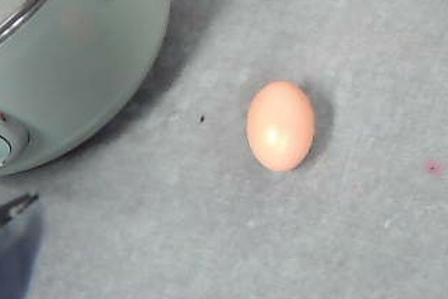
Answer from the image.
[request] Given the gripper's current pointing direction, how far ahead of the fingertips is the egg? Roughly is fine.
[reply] About 24 centimetres.
